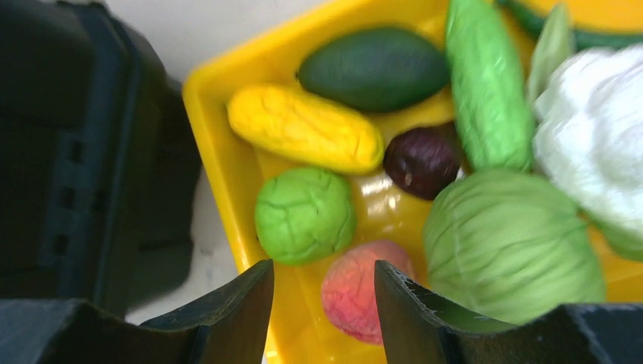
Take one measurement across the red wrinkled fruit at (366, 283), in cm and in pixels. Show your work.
Real size ≈ 6.4 cm
Edges: (343, 331), (388, 240)
Size in the image = √((388 - 343)² + (331 - 240)²) = 102 px
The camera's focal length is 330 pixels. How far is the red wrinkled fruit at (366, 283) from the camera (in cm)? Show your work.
Distance from the camera = focal length × real size / size in the image = 330 × 6.4 / 102 = 20.7 cm
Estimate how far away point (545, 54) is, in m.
0.203
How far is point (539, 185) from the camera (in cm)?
16.3
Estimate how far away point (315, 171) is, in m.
0.219
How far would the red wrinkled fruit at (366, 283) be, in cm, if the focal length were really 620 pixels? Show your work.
Distance from the camera = focal length × real size / size in the image = 620 × 6.4 / 102 = 38.9 cm
